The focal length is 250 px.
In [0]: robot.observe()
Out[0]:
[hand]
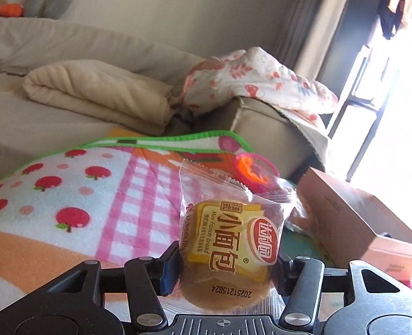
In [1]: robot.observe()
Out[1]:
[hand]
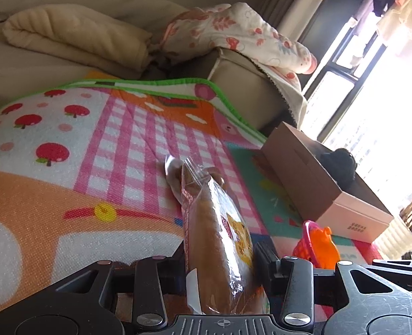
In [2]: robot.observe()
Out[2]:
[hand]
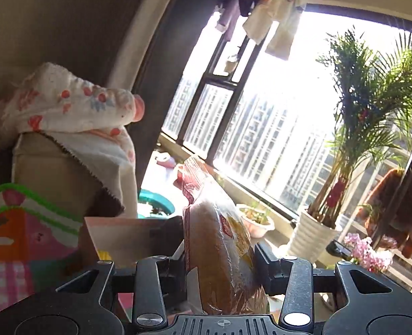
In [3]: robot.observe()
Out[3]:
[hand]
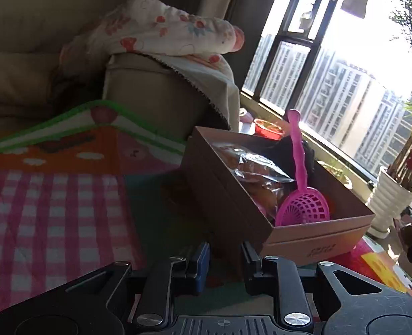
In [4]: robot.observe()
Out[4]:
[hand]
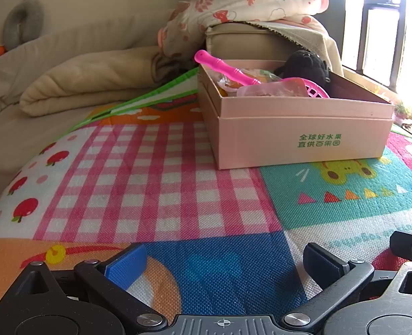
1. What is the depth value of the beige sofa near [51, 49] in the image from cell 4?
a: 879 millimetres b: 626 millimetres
a: 879 millimetres
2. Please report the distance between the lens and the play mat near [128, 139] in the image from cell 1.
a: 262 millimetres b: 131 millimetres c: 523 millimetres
a: 262 millimetres
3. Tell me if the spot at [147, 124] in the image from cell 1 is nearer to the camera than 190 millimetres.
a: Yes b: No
b: No
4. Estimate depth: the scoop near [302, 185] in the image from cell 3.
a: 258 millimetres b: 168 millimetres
a: 258 millimetres
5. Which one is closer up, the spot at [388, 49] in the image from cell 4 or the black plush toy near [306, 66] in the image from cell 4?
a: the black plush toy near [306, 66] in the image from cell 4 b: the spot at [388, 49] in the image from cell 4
a: the black plush toy near [306, 66] in the image from cell 4
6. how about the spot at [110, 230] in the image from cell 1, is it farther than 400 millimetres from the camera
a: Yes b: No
b: No
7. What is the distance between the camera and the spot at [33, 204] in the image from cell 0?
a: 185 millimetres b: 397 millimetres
a: 185 millimetres
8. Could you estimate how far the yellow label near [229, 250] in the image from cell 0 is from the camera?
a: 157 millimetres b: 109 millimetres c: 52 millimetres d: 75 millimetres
b: 109 millimetres
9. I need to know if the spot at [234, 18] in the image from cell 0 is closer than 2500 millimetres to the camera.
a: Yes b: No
a: Yes
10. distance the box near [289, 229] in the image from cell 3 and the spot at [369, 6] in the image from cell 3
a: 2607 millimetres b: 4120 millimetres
a: 2607 millimetres
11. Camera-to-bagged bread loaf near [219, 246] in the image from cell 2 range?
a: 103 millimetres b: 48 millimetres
a: 103 millimetres
